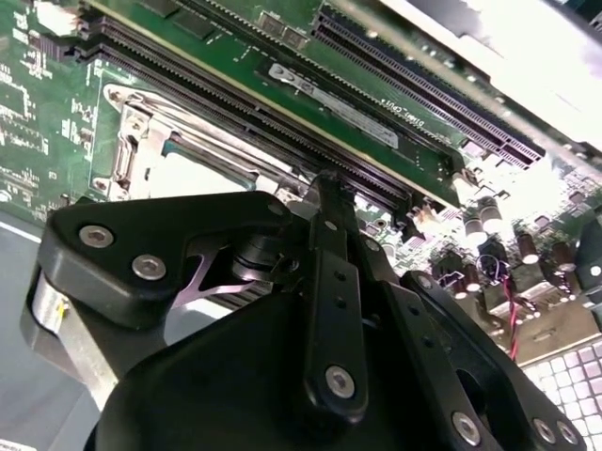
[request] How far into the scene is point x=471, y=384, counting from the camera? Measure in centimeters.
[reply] Around 9.3 cm.
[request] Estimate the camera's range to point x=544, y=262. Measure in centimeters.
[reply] Around 16.5 cm.
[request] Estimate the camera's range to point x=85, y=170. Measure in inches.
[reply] Around 7.2 in.
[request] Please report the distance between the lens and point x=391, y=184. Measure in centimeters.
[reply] Around 15.2 cm.
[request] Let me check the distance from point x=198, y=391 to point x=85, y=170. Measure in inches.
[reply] Around 6.4 in.
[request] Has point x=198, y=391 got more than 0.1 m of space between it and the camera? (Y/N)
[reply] N.
